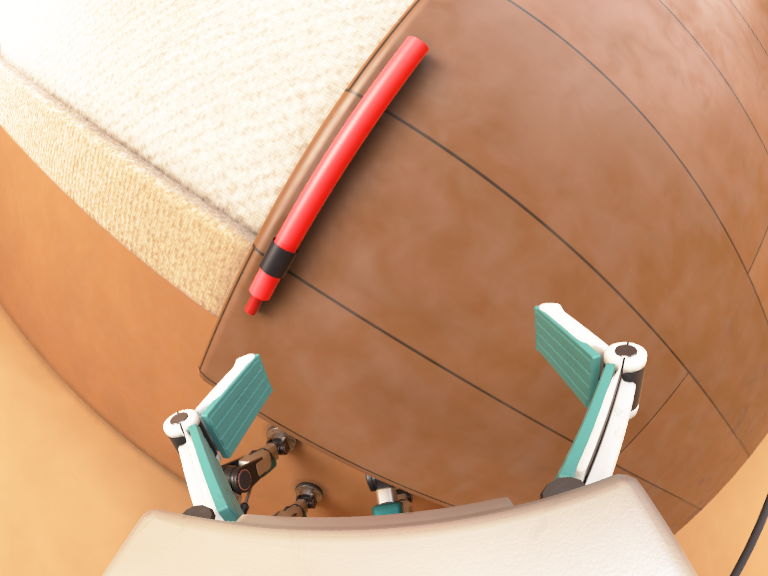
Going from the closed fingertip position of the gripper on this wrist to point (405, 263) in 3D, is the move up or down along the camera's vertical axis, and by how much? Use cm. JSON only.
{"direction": "up", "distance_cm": 5.1}

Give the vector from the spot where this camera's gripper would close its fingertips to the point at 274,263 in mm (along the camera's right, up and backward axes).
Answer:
(-84, 51, -64)

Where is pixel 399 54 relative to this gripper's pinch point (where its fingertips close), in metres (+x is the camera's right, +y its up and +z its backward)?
(0.004, 0.190, -0.022)

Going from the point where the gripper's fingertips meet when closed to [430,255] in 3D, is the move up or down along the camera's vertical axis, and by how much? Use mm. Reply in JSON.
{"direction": "up", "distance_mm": 57}

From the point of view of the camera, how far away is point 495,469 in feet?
1.000

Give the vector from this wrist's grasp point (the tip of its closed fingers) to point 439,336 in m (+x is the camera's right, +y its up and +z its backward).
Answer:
(0.037, -0.005, -0.095)

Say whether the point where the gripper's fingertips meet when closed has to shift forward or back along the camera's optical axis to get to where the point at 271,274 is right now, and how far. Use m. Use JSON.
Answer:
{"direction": "forward", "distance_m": 0.067}

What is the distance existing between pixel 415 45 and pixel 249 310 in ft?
0.752

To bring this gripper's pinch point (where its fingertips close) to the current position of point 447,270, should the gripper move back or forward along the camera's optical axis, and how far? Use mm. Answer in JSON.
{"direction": "forward", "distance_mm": 80}

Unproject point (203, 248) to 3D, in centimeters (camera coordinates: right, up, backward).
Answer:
(-17.3, 3.8, -29.4)

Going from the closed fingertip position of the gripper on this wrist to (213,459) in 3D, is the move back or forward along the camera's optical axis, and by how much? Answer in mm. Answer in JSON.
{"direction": "back", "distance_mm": 68}

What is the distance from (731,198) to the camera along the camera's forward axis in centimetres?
21.2

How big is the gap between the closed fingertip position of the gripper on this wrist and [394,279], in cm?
9.3

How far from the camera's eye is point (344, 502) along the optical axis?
40.29 inches

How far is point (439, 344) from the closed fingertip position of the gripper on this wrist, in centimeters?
10.5

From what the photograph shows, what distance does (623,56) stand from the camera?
18.9 centimetres

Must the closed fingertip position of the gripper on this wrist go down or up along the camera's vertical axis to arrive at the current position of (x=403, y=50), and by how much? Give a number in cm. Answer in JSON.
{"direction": "up", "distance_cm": 19.3}

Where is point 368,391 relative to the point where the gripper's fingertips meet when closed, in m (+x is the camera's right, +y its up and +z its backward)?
(-0.020, -0.055, -0.113)
